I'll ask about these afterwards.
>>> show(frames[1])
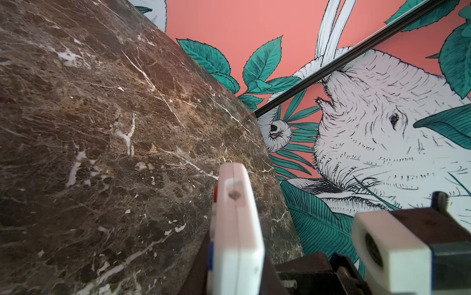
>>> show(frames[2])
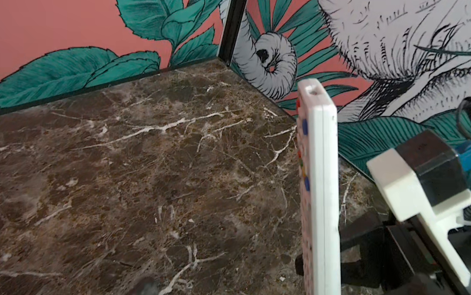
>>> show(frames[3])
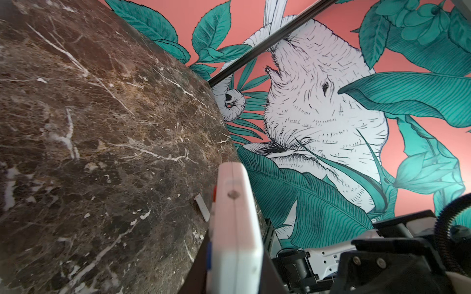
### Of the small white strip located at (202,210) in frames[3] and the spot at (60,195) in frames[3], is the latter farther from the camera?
no

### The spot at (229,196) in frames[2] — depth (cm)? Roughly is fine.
52 centimeters

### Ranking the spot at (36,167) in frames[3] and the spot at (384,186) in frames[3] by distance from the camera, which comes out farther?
the spot at (384,186) in frames[3]

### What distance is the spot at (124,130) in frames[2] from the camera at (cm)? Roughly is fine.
56 centimeters

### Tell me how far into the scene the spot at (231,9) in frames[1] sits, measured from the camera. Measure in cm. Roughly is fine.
49 centimeters

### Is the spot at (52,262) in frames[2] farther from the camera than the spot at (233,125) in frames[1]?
no

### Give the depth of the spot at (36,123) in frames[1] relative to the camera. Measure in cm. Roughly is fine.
16 centimeters

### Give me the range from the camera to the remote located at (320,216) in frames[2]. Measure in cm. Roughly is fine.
16 centimeters

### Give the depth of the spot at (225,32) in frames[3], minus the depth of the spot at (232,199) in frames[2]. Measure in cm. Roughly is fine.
17 centimeters

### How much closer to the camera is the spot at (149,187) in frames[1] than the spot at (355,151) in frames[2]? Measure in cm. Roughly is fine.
47 centimeters

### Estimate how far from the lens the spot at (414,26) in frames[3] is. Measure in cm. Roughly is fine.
62 centimeters

